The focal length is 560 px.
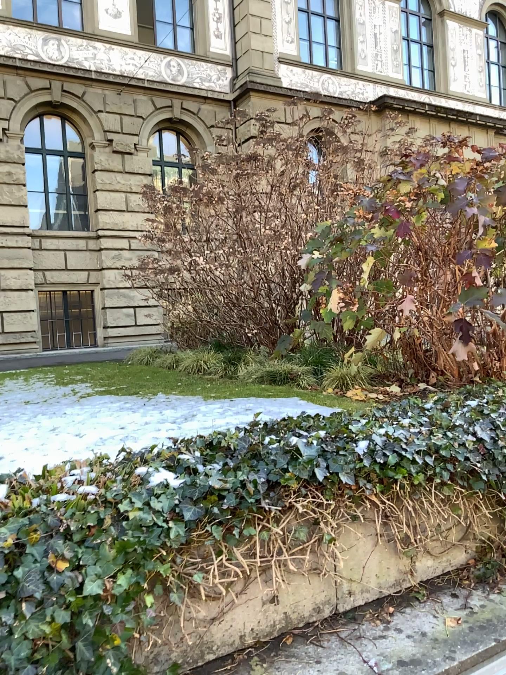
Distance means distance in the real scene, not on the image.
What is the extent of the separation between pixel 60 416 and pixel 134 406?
1.71ft

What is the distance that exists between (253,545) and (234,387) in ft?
9.92

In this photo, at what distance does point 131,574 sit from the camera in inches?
56.9

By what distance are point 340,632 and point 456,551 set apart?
2.24ft

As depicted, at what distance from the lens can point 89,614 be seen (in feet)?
4.47

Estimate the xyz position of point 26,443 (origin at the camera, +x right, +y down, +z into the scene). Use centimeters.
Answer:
(-123, 62, 306)

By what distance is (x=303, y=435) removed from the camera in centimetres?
216

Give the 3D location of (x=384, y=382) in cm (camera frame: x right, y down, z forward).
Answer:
(110, 43, 464)

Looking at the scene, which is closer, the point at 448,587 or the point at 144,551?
the point at 144,551

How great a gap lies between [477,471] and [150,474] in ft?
4.21

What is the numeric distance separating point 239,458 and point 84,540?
2.13 ft

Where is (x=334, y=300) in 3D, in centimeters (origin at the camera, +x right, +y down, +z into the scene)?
(56, -20, 380)

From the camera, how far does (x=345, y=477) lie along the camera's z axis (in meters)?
1.95

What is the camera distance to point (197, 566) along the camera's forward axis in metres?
1.66

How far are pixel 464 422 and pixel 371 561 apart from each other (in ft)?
2.31

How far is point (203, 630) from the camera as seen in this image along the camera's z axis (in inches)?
67.2

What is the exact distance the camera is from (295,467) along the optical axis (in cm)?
190

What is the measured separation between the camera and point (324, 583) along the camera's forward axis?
6.38 feet

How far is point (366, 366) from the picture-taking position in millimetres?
4484
